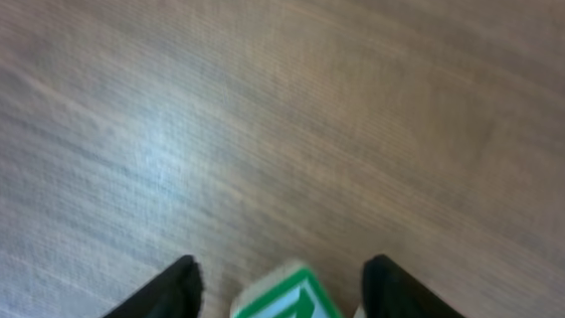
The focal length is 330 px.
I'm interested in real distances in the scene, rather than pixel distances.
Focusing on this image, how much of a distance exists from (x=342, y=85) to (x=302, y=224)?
0.07m

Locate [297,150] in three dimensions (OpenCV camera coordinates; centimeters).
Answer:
(0.7, -0.4, 14.6)

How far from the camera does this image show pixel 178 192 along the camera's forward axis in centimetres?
13.7

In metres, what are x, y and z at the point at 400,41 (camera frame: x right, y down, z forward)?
(0.061, -0.060, 0.166)

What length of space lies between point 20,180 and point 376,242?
149 millimetres

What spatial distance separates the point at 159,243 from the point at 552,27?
0.23 meters

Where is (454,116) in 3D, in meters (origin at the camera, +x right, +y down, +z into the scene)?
(0.085, -0.021, 0.159)

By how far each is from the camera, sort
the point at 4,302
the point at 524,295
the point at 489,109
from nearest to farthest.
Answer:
the point at 4,302 → the point at 524,295 → the point at 489,109

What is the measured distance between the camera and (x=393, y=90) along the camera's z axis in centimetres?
15.9

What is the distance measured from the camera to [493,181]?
0.15 m

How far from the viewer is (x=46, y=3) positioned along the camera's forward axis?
0.15 metres

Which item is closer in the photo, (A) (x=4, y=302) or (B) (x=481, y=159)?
(A) (x=4, y=302)

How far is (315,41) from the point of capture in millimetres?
161

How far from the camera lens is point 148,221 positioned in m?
0.13

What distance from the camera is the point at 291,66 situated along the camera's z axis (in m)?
0.16

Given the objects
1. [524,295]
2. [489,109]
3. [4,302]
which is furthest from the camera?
[489,109]

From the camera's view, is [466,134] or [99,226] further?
[466,134]

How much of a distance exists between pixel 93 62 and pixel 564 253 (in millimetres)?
232

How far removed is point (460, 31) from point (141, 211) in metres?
0.18

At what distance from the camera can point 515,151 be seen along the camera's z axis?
0.518 ft

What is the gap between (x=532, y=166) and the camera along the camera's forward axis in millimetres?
157

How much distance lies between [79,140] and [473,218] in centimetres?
17.6

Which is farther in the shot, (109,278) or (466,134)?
(466,134)
